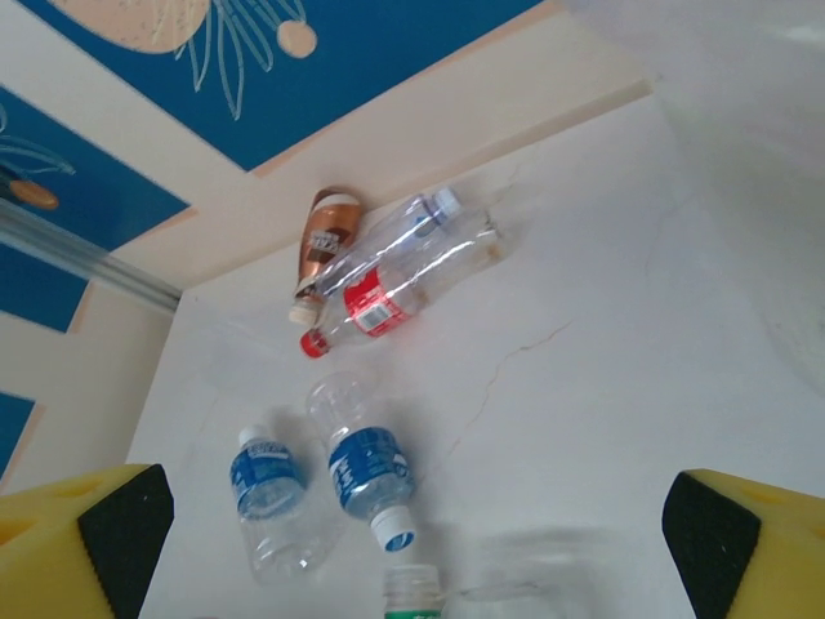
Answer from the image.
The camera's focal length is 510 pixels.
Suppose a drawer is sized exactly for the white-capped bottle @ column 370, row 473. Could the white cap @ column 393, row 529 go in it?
Yes.
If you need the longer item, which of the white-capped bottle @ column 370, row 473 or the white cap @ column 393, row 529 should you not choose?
The white cap.
